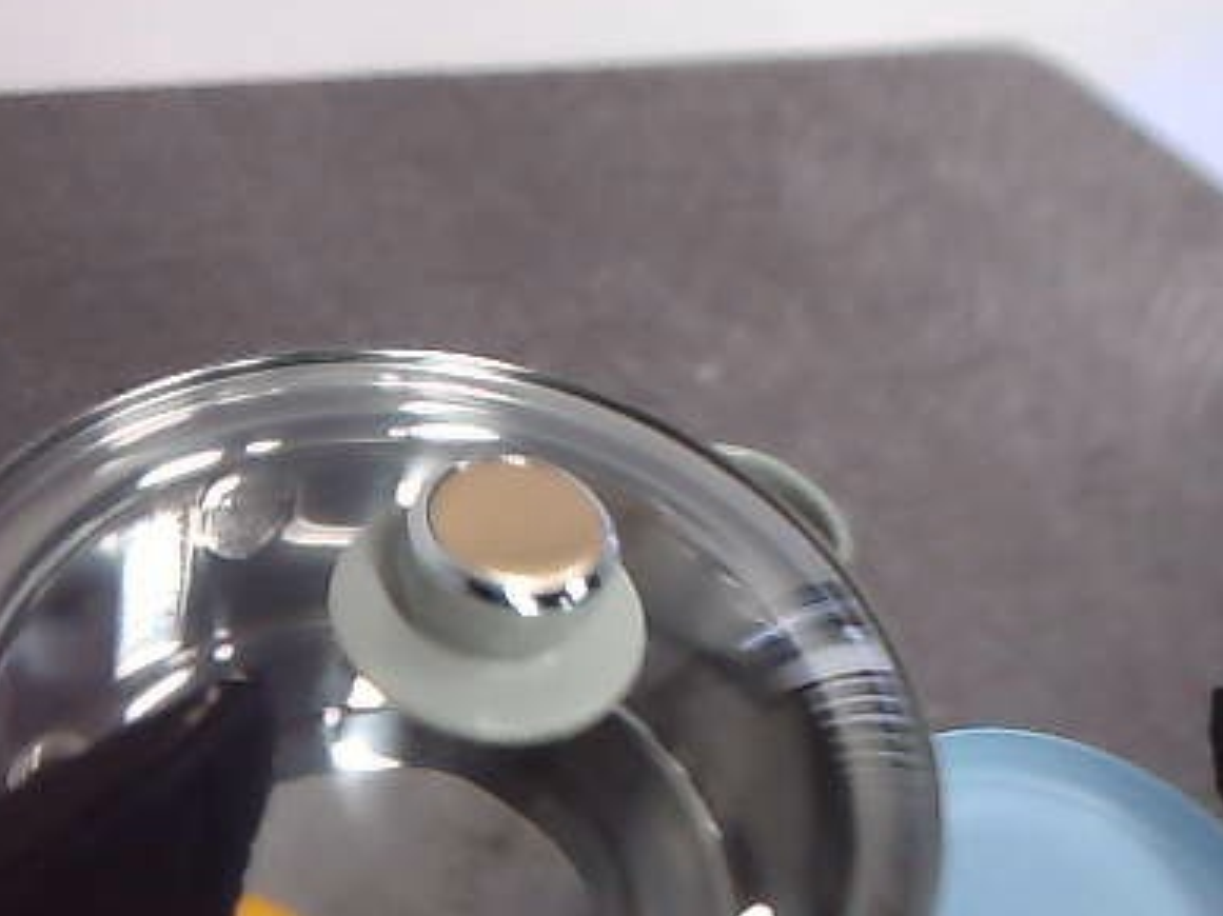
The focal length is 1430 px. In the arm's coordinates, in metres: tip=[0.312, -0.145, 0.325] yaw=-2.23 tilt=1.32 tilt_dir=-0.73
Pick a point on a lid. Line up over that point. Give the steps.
Lid: at (611, 784)
Spot straight below the gripper: below the image
Offset right in the image ≈ 0.029 m
Offset up in the image ≈ 0.206 m
Image right, in the arm's axes = (cos(yaw), sin(yaw)) = (cos(-2.23), sin(-2.23)) = (-0.612, -0.790)
Image up, in the arm's axes = (-sin(yaw), cos(yaw)) = (0.790, -0.612)
Move = offset right · image right + offset up · image up = 0.029 · (-0.612, -0.790) + 0.206 · (0.790, -0.612) = (0.145, -0.149) m
Goal = tip + move = (0.312, -0.145) + (0.145, -0.149) = (0.457, -0.294) m
Distance to move = √(0.145² + (-0.149)²) = 0.208 m
Lined up before the move (within 0.02 m)? 0.208 ≥ 0.02, so no
